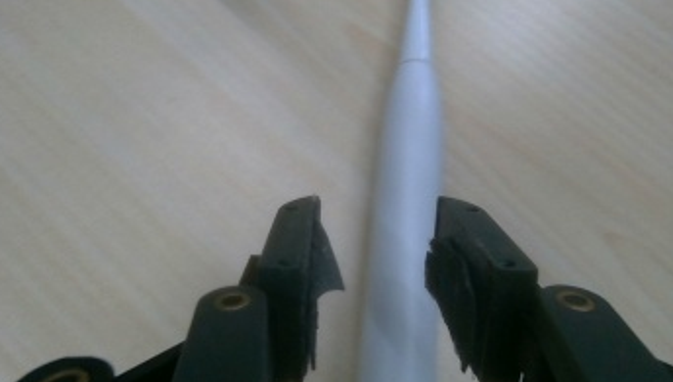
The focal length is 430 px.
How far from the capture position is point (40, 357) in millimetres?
137

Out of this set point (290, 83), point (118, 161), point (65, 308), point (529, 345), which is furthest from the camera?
point (290, 83)

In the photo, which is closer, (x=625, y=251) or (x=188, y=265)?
(x=188, y=265)

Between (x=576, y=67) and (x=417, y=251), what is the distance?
0.448ft

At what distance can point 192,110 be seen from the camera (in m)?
0.175

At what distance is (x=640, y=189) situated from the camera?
18.9 cm

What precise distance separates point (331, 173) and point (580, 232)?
10.7 centimetres

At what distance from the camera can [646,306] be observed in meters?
0.169

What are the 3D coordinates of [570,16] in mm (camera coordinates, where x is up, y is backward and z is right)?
(90, -220, 121)

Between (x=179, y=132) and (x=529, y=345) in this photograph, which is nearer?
(x=529, y=345)

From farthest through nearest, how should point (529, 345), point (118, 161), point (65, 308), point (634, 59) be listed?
point (634, 59), point (118, 161), point (65, 308), point (529, 345)

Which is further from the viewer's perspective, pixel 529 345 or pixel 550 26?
pixel 550 26

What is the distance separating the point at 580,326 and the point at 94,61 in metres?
0.193

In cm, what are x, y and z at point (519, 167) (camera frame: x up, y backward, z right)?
(1.0, -18.5, 7.9)

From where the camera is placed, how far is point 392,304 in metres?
0.141

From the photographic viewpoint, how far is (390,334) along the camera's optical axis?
0.463ft

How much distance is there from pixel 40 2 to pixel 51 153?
0.073 meters

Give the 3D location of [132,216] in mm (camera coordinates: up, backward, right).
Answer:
(-9, -157, -76)

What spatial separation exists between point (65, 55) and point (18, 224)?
0.073 m

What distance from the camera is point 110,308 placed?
145 mm

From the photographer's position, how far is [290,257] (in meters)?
0.075

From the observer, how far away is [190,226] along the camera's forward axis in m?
0.158

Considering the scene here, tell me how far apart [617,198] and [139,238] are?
0.198m
